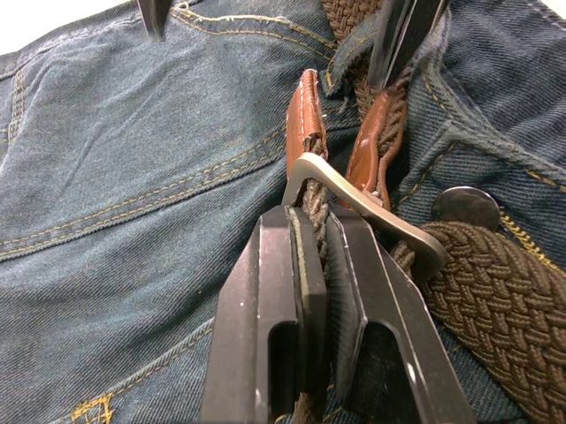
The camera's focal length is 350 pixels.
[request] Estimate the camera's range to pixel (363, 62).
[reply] 117 millimetres
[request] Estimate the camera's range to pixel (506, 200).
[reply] 94 millimetres
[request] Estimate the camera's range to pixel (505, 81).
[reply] 112 millimetres
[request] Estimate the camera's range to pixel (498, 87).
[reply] 112 millimetres
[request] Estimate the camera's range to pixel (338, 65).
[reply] 131 millimetres
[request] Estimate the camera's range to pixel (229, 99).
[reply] 165 millimetres
